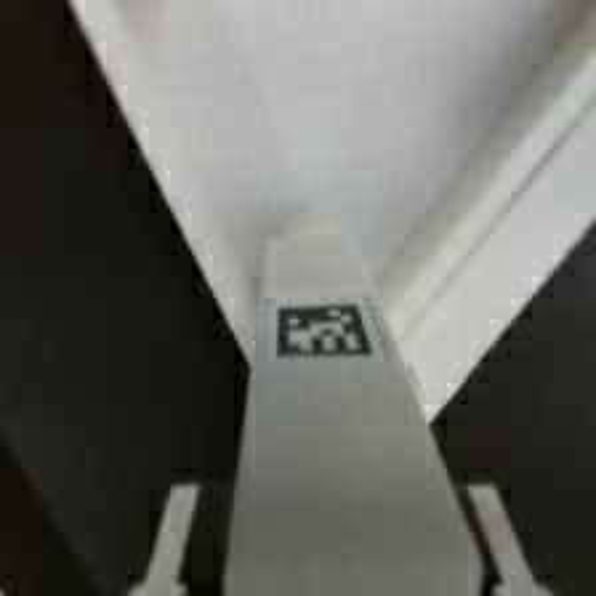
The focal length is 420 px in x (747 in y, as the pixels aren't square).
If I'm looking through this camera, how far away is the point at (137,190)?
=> 17.3 centimetres
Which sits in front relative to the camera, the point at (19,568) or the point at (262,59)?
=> the point at (262,59)
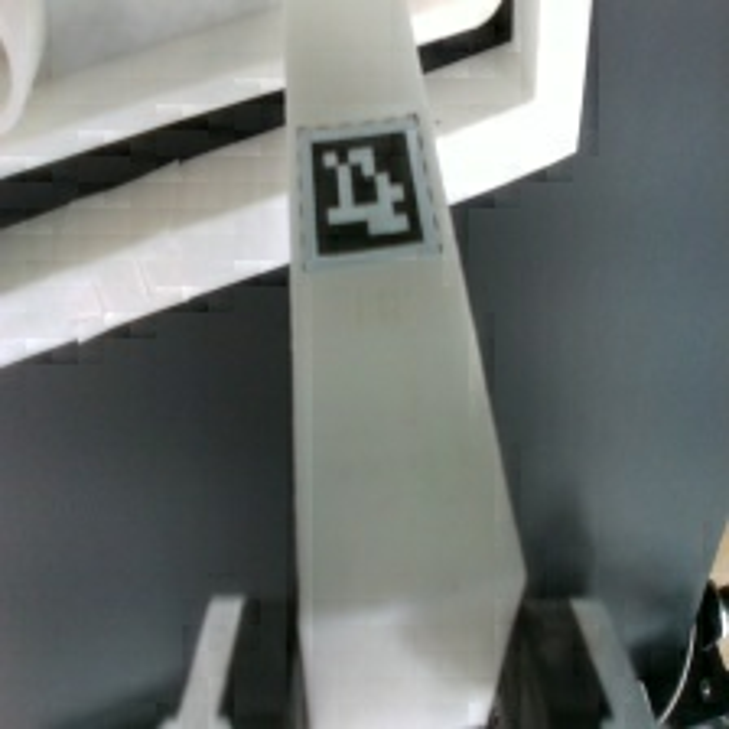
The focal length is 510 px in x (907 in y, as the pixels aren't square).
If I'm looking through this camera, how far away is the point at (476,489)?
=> 7.6 centimetres
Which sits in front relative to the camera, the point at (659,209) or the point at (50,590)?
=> the point at (659,209)
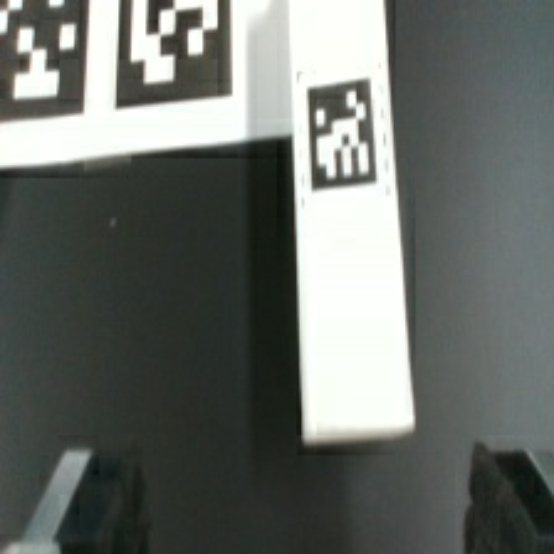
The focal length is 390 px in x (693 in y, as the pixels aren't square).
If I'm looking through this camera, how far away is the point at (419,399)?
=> 13.7 centimetres
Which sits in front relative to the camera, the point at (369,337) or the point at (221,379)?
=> the point at (369,337)
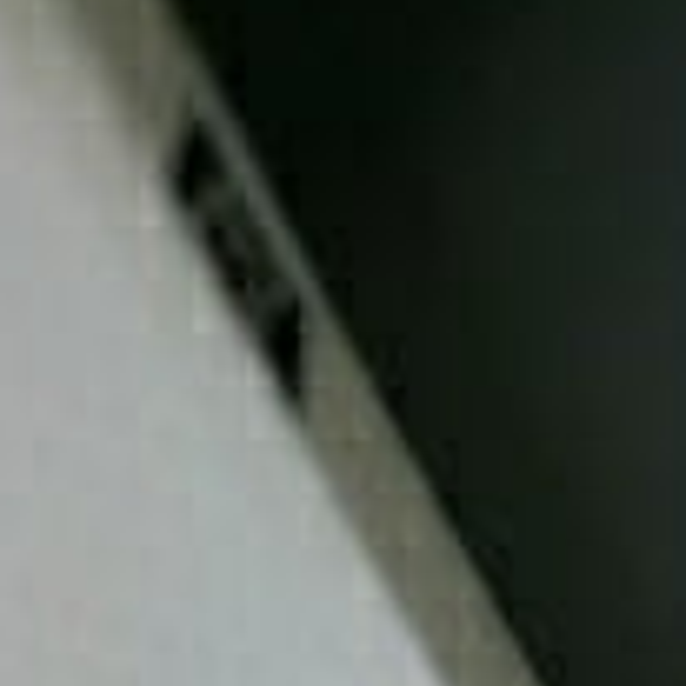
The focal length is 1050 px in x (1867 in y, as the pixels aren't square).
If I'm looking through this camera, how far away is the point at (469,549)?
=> 15.3 centimetres
